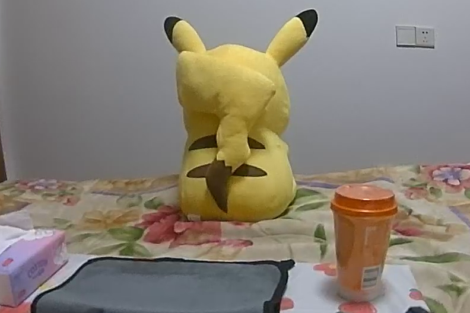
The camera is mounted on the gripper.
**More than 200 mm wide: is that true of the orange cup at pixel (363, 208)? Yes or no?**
No

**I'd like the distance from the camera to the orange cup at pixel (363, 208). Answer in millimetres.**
488 mm

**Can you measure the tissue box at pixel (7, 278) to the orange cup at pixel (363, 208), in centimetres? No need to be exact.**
45 cm

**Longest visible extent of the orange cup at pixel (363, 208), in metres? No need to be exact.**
0.14 m

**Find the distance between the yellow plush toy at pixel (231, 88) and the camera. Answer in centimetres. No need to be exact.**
78 cm

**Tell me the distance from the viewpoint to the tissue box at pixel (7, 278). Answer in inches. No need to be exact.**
20 in

